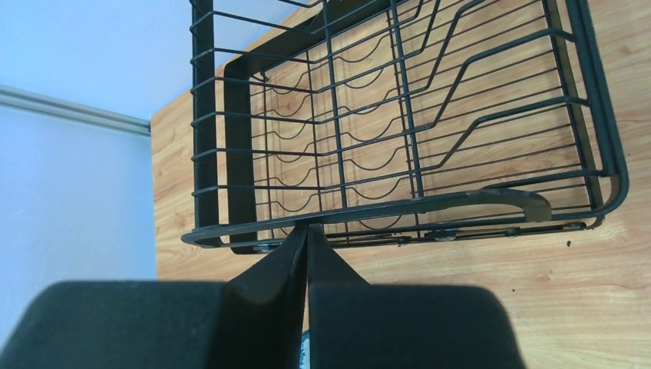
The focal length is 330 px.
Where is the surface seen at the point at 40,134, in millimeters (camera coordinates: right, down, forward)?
(-563, -95, 652)

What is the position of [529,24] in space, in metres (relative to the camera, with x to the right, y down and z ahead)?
(0.208, -0.158, 0.329)

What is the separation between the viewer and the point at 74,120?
705 millimetres

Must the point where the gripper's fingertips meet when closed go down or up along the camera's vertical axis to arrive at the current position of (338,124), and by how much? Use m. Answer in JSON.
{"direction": "up", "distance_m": 0.093}

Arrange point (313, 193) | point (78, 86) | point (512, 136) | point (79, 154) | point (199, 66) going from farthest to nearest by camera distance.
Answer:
1. point (79, 154)
2. point (78, 86)
3. point (313, 193)
4. point (512, 136)
5. point (199, 66)

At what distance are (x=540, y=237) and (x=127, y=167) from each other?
0.812m

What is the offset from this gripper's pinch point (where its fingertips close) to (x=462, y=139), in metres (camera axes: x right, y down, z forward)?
(0.153, -0.065, 0.196)

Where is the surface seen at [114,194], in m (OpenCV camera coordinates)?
(-0.465, 0.026, 0.731)

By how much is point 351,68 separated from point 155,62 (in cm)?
38.5

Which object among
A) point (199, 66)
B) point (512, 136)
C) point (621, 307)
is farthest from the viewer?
point (512, 136)

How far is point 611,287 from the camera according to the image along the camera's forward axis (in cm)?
27.3

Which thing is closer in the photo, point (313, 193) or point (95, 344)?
point (95, 344)

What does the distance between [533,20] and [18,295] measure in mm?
856

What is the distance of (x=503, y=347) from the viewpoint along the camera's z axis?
3.1 cm

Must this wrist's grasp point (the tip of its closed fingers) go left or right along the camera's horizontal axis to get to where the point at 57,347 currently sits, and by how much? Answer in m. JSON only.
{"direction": "left", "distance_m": 0.019}

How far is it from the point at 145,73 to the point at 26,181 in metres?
0.302

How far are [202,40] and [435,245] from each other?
0.299m

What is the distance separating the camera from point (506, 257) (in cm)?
32.1

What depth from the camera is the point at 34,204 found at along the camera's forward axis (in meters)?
0.617

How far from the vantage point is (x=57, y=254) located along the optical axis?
2.052 ft

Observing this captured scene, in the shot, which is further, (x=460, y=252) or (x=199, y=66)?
(x=460, y=252)

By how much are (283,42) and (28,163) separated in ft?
1.823

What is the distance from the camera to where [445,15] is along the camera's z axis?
379mm

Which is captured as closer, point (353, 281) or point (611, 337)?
point (353, 281)

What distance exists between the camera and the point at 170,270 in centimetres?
67.0

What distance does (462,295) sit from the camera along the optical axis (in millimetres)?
34

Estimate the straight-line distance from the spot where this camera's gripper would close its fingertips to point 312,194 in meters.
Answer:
0.304
